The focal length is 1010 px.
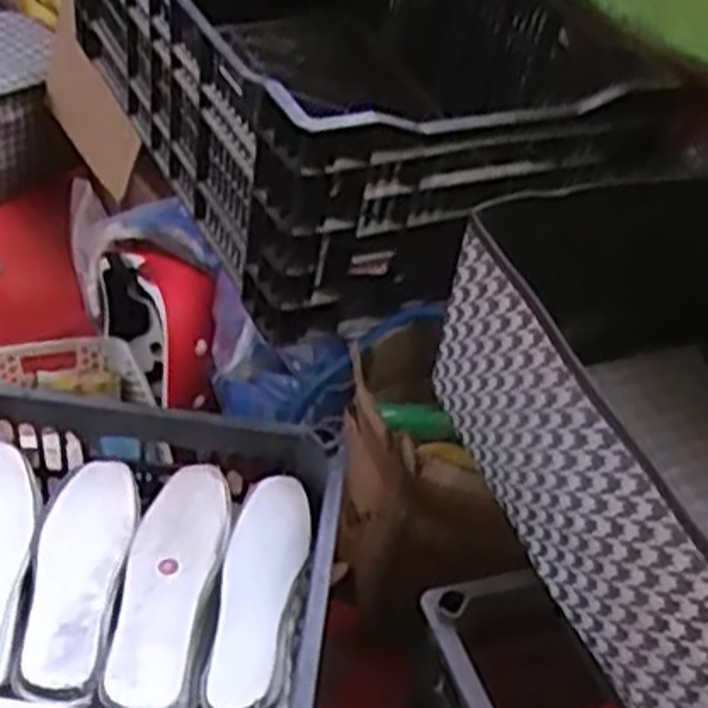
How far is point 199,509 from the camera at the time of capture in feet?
2.750

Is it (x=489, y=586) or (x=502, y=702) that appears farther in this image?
(x=502, y=702)

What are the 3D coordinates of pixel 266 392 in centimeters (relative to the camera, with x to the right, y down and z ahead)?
(-9.3, 4.1, 107.3)

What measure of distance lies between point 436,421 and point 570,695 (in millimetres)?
290

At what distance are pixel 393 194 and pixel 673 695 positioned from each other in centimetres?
46.7

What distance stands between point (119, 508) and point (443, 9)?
738 millimetres

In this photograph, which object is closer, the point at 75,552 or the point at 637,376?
the point at 75,552

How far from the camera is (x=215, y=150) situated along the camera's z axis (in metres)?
0.950

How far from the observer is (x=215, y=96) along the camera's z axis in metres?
0.934

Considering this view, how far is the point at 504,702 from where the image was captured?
82.7 centimetres

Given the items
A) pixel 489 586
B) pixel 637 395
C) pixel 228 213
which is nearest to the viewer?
pixel 489 586

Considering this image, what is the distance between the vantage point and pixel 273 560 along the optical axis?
792 mm

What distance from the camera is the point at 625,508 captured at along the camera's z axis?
605 millimetres

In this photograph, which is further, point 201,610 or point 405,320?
point 405,320

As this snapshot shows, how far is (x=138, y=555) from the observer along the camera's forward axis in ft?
2.630

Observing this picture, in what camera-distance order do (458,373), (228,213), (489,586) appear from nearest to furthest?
(489,586), (458,373), (228,213)

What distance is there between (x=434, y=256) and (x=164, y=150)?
1.126 feet

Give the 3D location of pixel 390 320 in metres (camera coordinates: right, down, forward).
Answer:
(0.035, -0.031, 0.974)

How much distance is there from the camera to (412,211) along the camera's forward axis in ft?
2.935

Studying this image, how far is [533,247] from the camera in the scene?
838mm

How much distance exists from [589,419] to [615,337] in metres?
0.304

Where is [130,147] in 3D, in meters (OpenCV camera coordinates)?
(-0.317, -0.291, 1.464)

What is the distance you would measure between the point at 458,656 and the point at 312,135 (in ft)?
1.302
